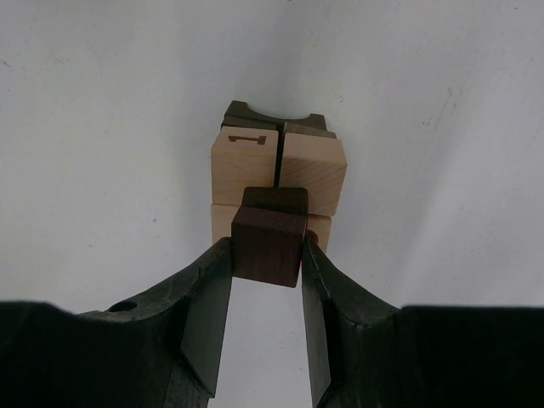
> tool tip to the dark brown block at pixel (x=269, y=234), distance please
roughly 13 millimeters
